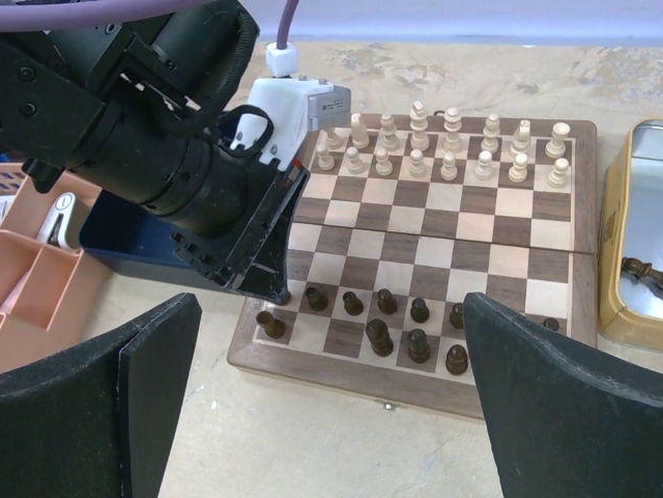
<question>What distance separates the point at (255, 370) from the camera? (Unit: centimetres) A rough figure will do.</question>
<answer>38 centimetres.</answer>
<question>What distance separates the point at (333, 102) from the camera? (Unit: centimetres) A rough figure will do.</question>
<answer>30 centimetres.</answer>
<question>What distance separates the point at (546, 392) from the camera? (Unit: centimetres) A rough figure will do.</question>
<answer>9 centimetres.</answer>
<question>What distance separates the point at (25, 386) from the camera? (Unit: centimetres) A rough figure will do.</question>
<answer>7 centimetres.</answer>
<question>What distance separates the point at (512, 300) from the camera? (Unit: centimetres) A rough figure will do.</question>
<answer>36 centimetres.</answer>
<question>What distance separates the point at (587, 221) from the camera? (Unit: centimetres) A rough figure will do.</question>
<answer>37 centimetres.</answer>
